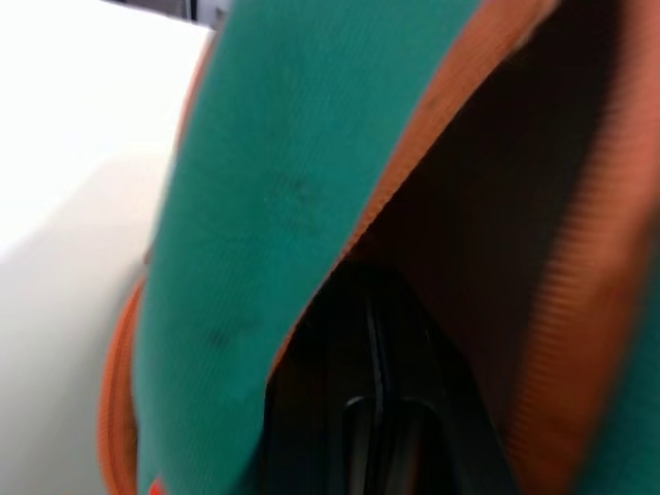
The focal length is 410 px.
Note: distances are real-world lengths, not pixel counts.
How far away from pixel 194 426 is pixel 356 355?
2.6 cm

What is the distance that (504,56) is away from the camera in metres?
0.060

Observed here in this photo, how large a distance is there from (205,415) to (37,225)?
0.809ft

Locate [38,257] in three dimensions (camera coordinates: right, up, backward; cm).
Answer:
(-16.7, -0.5, -23.0)

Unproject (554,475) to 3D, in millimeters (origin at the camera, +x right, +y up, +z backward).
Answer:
(34, -34, -60)

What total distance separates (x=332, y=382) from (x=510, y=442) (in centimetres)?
3.0

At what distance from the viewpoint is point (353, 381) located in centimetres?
6.0

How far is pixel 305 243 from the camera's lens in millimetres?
58

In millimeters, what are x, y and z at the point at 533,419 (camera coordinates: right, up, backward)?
(31, -26, -62)

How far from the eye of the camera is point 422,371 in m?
0.062

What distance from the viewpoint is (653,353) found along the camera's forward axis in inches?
2.19

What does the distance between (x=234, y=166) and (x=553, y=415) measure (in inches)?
2.33

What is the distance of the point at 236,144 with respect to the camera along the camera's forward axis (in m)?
0.053

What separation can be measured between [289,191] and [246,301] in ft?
0.054

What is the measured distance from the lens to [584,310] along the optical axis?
0.059 metres

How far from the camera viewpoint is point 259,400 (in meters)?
0.060

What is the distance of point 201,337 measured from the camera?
0.057 meters
